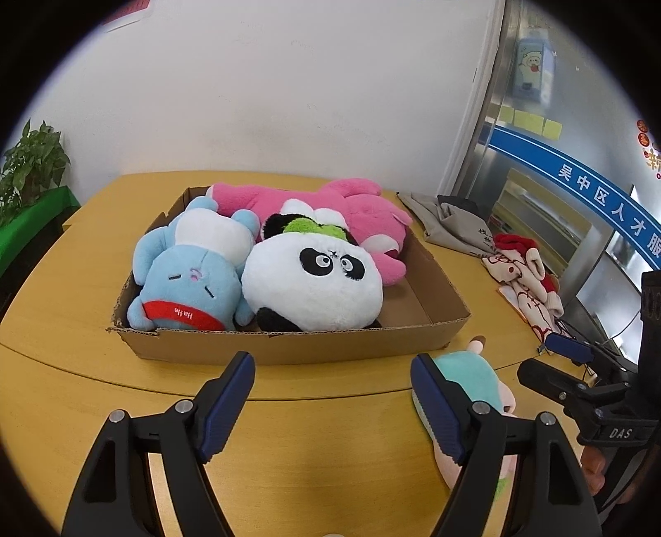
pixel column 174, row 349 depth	22.1 centimetres
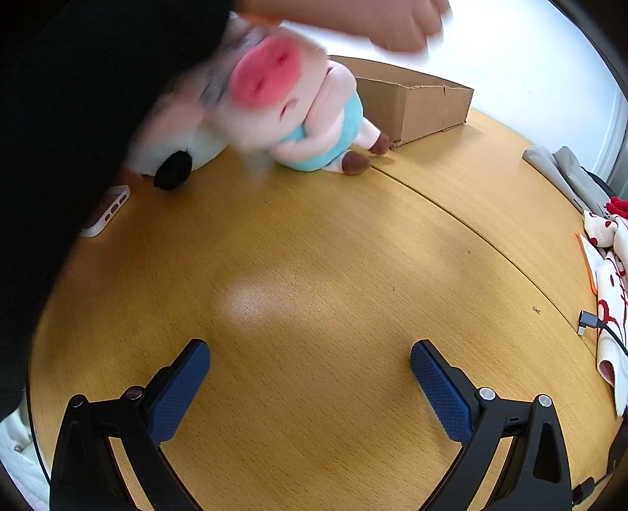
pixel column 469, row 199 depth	19.4 centimetres
